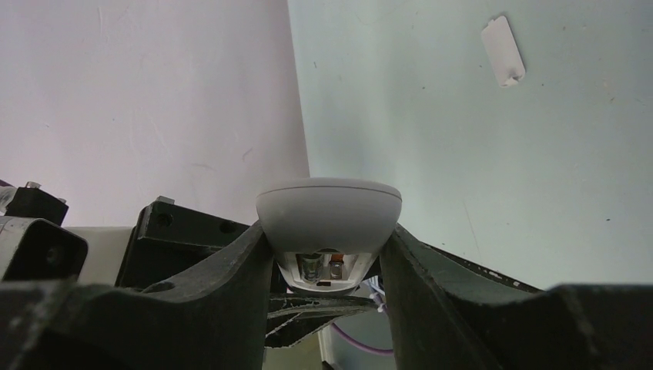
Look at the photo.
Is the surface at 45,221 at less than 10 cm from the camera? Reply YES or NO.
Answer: NO.
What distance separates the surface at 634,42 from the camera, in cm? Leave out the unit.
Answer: 22.4
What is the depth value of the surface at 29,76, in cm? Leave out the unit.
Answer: 53.9
